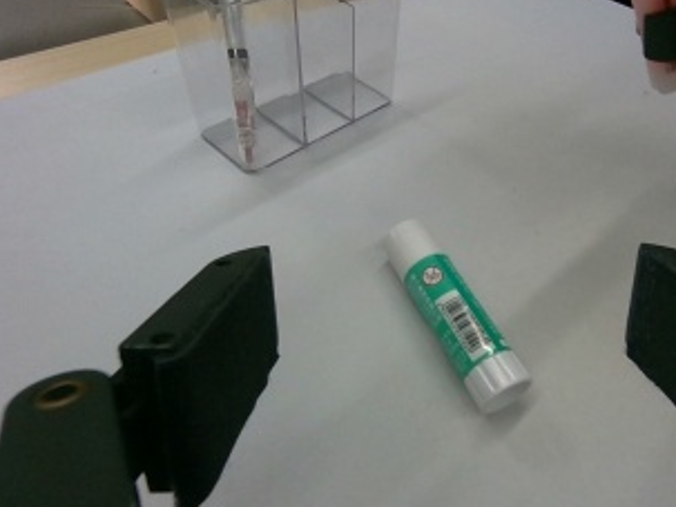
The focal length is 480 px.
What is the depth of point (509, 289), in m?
0.25
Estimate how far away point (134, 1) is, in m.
1.85
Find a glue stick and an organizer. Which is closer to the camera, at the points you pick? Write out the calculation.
Glue stick: pixel (491, 371), depth ≈ 19.1 cm
Organizer: pixel (284, 34), depth ≈ 25.1 cm
Comparison: 19.1 < 25.1
Closer: glue stick
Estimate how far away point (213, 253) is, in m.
0.25
